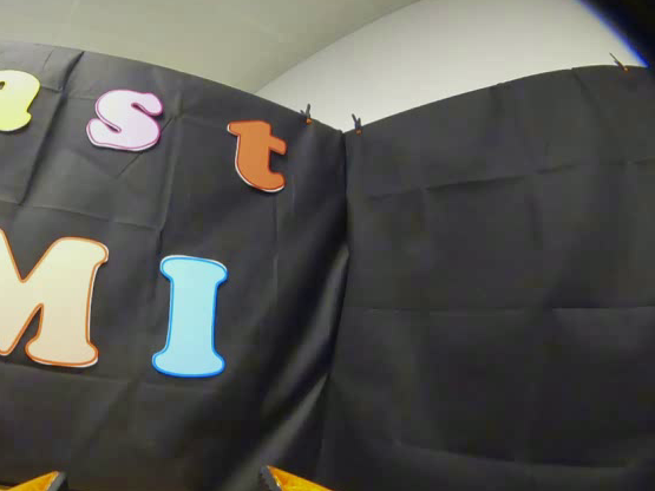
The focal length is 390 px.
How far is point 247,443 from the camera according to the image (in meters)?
0.802

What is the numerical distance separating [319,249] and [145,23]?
1563 millimetres

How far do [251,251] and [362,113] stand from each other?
927 millimetres

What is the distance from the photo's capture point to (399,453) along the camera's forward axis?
852mm

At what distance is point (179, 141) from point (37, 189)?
0.376 m

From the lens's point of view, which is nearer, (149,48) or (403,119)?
(403,119)

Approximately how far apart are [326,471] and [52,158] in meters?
1.177

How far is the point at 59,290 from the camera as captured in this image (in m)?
0.574

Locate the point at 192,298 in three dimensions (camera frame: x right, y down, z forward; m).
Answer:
(-0.288, 0.128, 0.763)

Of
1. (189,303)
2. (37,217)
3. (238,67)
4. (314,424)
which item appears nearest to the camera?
(37,217)

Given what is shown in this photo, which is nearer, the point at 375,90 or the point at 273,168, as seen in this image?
the point at 273,168

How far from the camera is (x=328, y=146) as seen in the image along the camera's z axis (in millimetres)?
1266

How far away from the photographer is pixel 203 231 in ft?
2.721

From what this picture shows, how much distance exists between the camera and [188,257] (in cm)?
77.8

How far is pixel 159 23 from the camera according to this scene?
1.485m

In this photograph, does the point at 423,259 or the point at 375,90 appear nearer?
the point at 423,259

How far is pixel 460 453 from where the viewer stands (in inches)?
30.60

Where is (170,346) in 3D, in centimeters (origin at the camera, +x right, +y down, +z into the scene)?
(-31.8, 23.8, 70.1)

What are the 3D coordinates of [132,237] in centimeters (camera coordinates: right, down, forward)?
(-39.8, -2.6, 70.6)

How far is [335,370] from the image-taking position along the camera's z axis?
1053 mm

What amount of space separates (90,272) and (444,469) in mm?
991

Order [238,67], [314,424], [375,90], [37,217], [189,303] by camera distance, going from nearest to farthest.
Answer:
1. [37,217]
2. [189,303]
3. [314,424]
4. [375,90]
5. [238,67]

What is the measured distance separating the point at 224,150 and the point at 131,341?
0.596 meters
